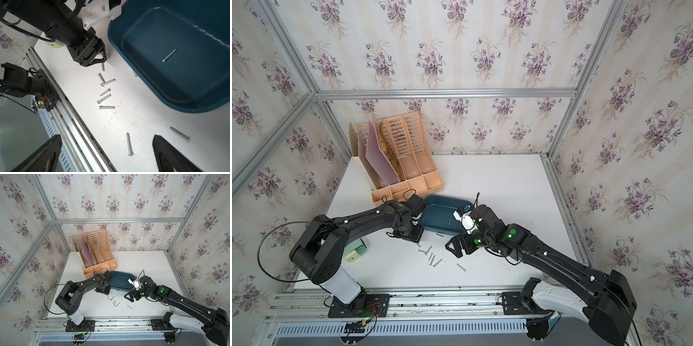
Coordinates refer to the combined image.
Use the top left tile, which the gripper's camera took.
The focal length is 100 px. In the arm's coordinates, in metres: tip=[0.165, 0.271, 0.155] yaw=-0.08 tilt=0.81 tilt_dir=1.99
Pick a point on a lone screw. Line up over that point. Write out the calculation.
Lone screw: at (128, 144)
Spot straight below the gripper: (134, 122)
Offset right in the picture ≈ -0.016 m
Offset up in the picture ≈ -0.044 m
Picture right, in the arm's axes = (cos(yaw), sin(yaw)) = (cos(-0.08), sin(-0.08)) = (0.997, -0.080)
Picture up, in the arm's axes = (-sin(yaw), cos(yaw)) = (0.080, 0.997)
Move = offset right · picture right + offset up · picture up = -0.016 · (0.997, -0.080) + (-0.044) · (0.080, 0.997) = (-0.019, -0.043) m
Goal = tip + move = (0.165, 0.271) + (-0.019, -0.043) = (0.146, 0.228) m
Distance to move = √((-0.019)² + (-0.043)²) = 0.047 m
Lined up before the move (within 0.02 m)? 0.047 ≥ 0.02, so no
